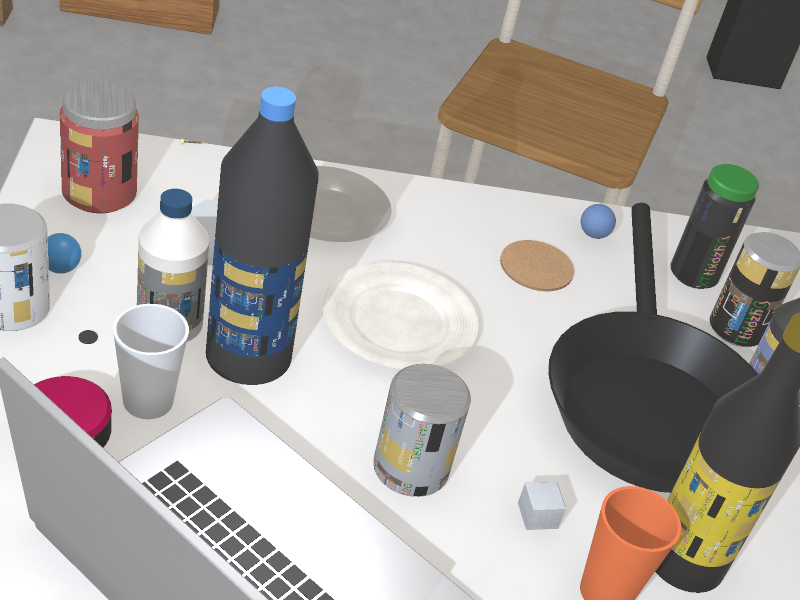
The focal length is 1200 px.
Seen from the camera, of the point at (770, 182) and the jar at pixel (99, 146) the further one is the point at (770, 182).
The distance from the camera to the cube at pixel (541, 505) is 3.6 feet.
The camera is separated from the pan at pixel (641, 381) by 4.2 feet.
